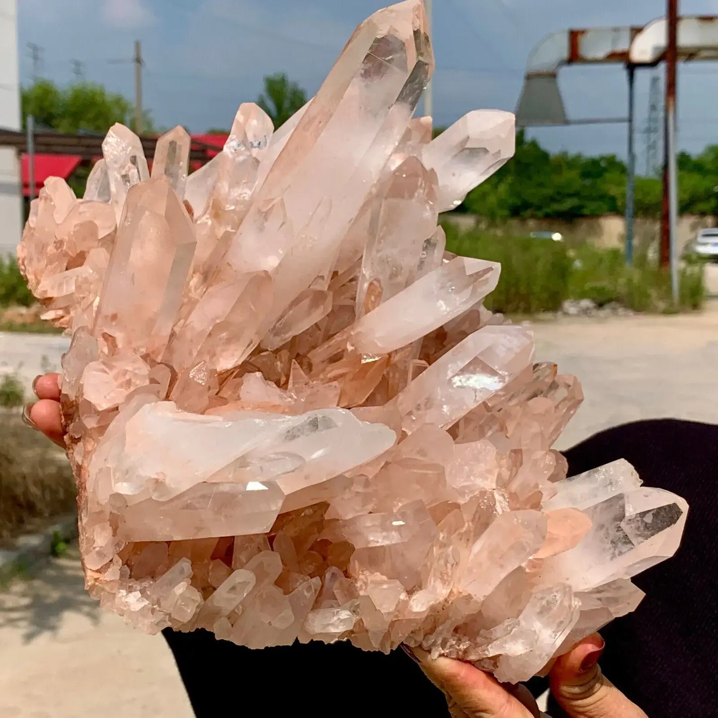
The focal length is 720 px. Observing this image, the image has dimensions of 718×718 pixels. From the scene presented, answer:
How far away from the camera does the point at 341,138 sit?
0.64m

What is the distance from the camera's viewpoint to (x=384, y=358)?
68cm

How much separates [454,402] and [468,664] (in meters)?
0.26

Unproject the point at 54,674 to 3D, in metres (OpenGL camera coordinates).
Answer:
(-0.84, -0.87, -1.99)

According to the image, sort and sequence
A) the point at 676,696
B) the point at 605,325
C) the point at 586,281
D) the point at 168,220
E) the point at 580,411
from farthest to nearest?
1. the point at 586,281
2. the point at 605,325
3. the point at 580,411
4. the point at 676,696
5. the point at 168,220

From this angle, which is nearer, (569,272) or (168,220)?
(168,220)

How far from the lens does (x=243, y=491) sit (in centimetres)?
55

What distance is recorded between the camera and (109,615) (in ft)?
7.68

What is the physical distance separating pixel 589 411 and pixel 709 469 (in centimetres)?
329

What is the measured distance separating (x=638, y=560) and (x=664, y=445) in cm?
63

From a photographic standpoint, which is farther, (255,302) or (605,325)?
(605,325)

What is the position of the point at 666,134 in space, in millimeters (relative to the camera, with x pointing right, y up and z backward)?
(3742, 2732, -8797)

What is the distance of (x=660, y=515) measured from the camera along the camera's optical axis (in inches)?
27.1

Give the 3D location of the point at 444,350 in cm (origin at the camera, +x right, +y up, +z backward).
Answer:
(9, 1, -76)

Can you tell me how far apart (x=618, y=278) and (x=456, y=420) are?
31.6ft

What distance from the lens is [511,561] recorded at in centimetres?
64

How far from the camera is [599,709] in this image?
30.2 inches

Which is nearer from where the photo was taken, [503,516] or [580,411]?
[503,516]

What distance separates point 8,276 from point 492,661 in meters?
8.54

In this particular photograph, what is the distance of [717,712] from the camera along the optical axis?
3.19ft

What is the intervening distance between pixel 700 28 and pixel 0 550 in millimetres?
9838

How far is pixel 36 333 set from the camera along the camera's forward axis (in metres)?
6.96

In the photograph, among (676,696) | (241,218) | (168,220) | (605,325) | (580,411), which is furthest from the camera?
(605,325)
